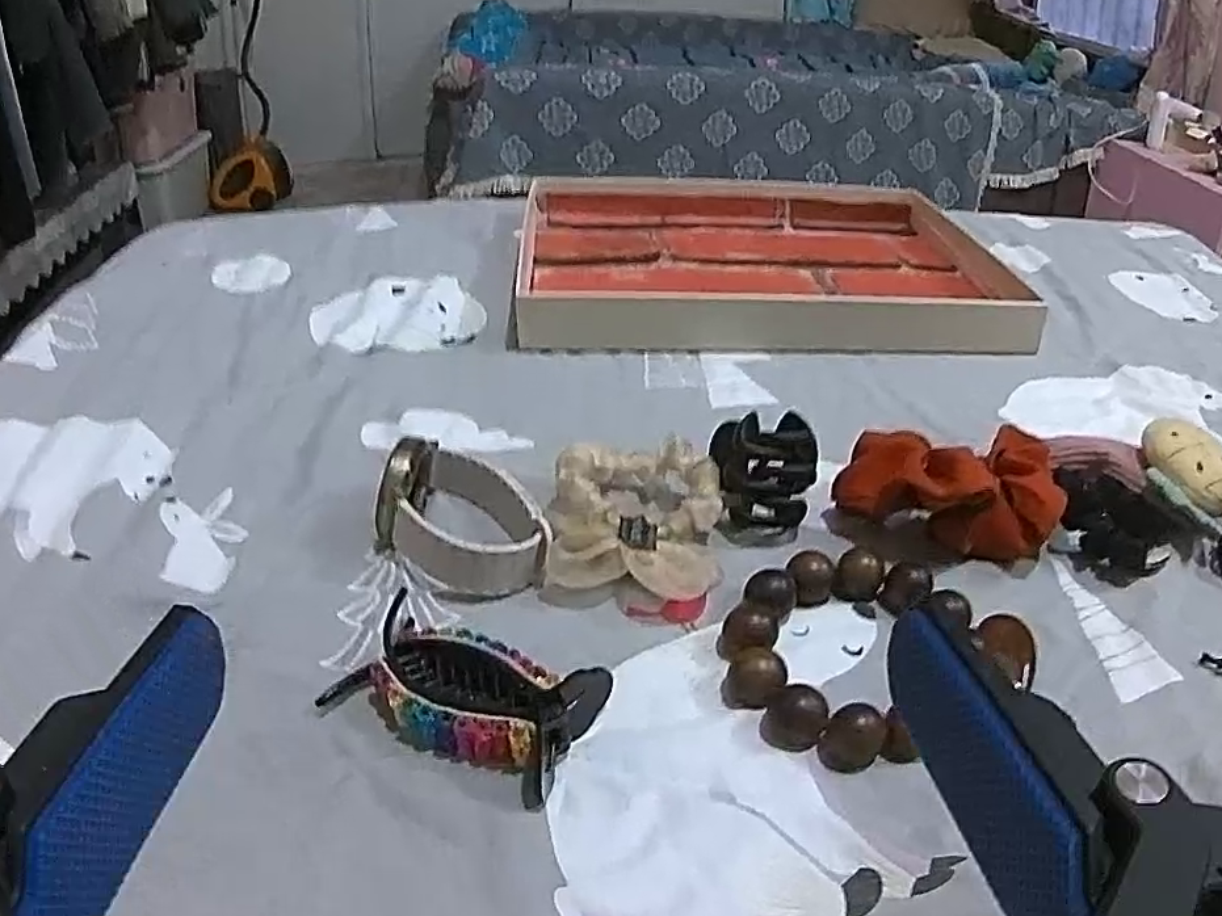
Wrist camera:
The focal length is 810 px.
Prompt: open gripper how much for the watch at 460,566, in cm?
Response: 6.8cm

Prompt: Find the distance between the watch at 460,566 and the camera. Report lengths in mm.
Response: 285mm

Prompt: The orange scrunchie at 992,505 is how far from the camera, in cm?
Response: 28.1cm

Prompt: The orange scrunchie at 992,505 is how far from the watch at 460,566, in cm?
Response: 20.5cm

